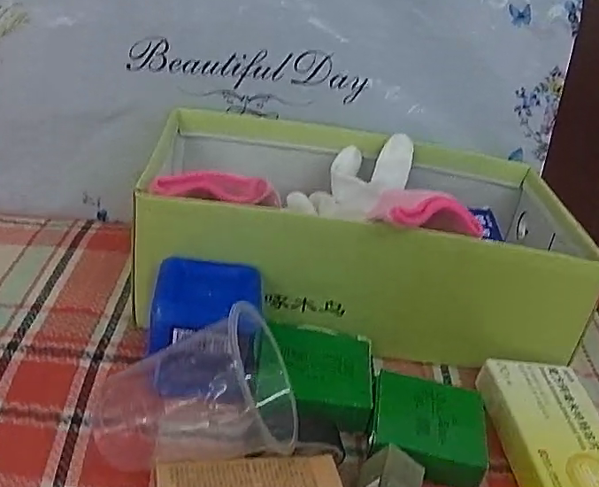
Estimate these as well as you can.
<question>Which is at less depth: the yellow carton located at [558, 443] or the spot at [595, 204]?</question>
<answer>The yellow carton located at [558, 443].</answer>
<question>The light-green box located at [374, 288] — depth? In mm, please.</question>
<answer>370 millimetres.</answer>
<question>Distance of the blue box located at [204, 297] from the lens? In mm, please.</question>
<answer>323 millimetres.</answer>
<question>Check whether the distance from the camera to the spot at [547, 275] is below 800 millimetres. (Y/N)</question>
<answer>Y.</answer>
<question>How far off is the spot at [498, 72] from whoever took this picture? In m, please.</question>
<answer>0.480 metres.</answer>
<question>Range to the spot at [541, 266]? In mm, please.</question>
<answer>364 millimetres.</answer>
